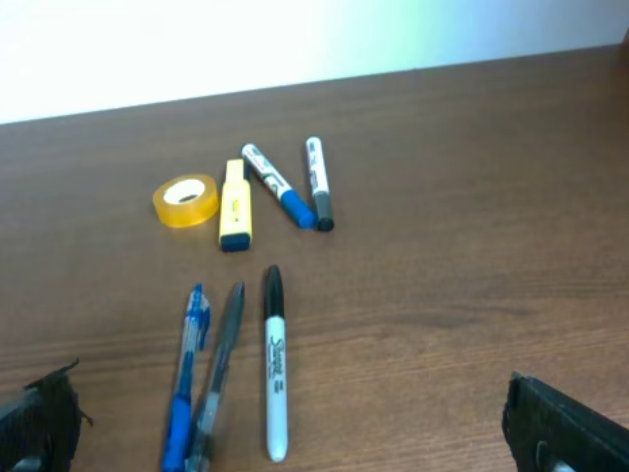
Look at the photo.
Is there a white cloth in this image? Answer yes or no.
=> no
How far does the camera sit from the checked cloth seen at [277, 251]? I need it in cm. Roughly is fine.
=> can't see any checked cloth
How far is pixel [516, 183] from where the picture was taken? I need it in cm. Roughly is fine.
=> roughly 40 centimeters
